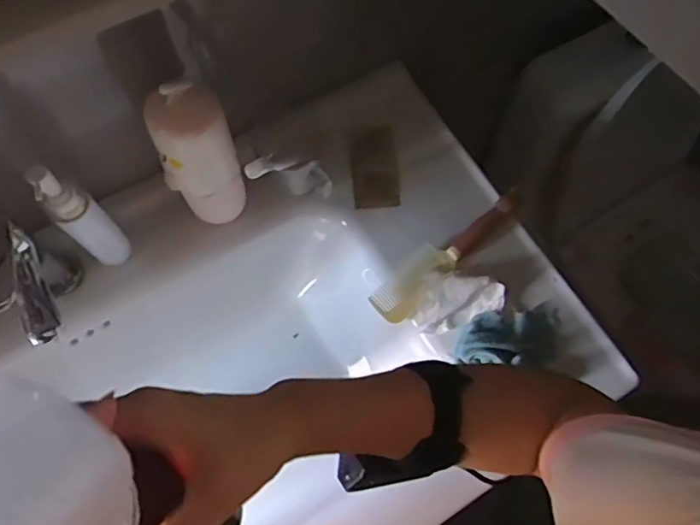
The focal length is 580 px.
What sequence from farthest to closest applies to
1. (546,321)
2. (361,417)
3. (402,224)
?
(402,224)
(546,321)
(361,417)

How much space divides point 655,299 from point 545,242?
8.55 inches

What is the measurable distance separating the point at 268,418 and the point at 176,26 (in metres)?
0.504

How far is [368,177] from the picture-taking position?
0.716 metres

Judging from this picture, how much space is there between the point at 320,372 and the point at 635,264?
0.605 metres

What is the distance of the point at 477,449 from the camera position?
0.363m

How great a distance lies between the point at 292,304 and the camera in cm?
73.2

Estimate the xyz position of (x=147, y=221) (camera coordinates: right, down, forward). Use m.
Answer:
(-0.238, -0.048, 0.693)

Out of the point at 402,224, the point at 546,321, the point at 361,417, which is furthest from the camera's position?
the point at 402,224

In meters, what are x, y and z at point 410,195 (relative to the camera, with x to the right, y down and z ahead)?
(0.075, -0.083, 0.712)

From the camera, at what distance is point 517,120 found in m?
0.941

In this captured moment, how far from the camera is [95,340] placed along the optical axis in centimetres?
68.1

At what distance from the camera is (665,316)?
1.018m

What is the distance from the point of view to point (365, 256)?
68.9cm

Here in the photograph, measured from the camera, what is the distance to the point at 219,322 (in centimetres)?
72.9

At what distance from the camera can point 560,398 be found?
0.386 m

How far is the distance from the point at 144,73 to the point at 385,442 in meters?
0.485

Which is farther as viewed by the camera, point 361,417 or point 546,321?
point 546,321

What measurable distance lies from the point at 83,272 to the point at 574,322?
1.853 ft

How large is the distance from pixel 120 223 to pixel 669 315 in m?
0.908

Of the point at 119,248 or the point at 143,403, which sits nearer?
the point at 143,403

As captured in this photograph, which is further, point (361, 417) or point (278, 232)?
point (278, 232)

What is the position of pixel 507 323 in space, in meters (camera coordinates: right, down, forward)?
(0.169, 0.066, 0.615)
